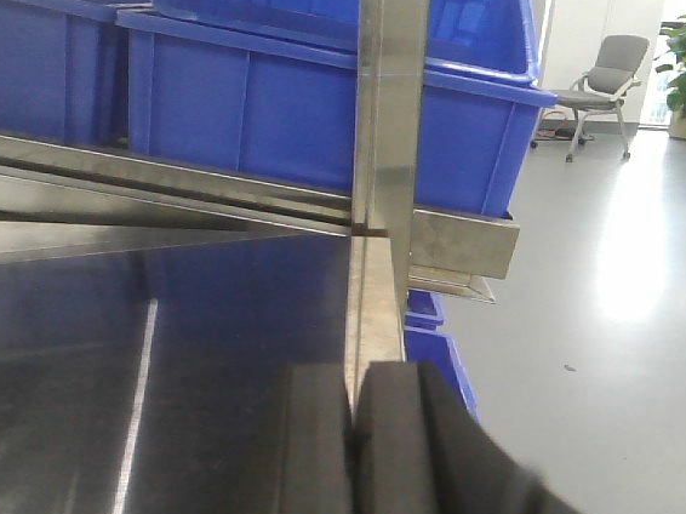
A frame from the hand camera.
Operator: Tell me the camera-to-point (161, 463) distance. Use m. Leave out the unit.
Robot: 0.302
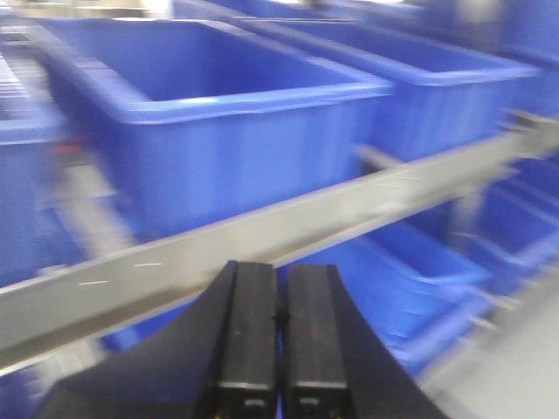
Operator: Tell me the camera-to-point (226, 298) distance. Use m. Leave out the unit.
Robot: 0.102
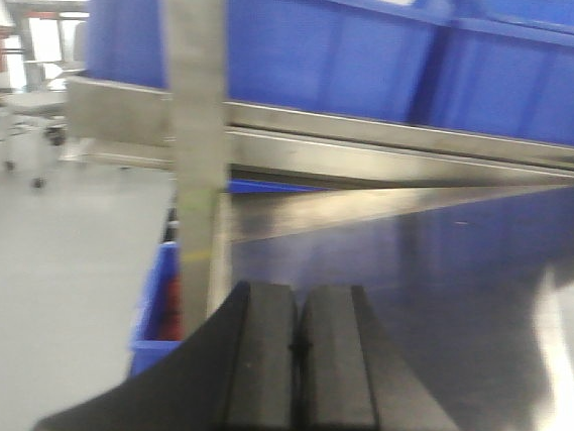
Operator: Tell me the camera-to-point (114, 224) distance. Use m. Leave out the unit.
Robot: 2.485
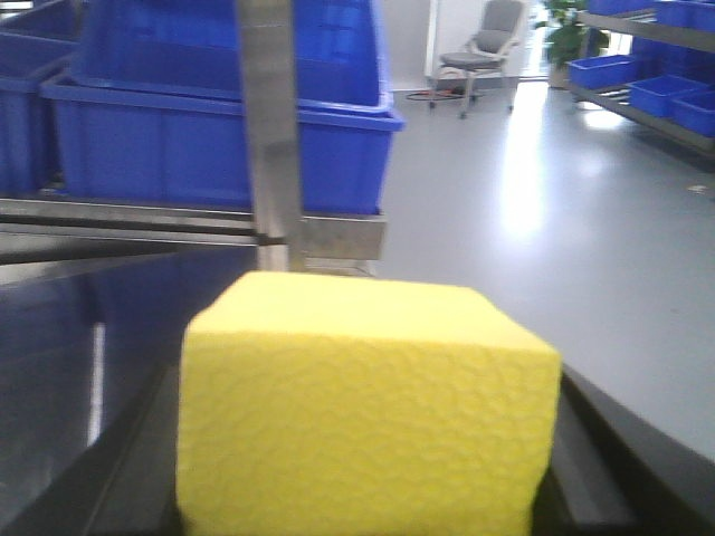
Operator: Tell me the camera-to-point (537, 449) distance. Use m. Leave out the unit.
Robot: 0.083
